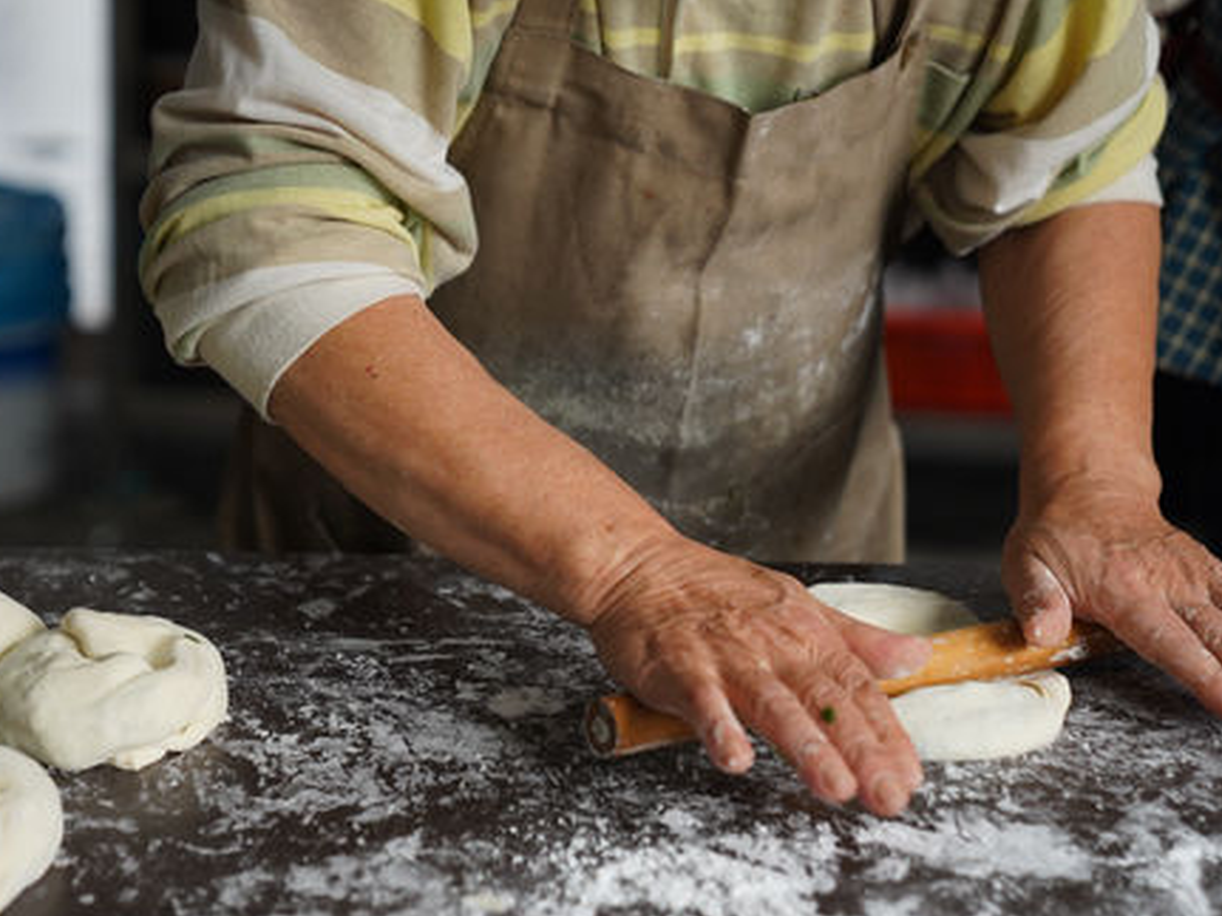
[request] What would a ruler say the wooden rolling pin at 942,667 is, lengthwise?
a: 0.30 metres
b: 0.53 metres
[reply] a
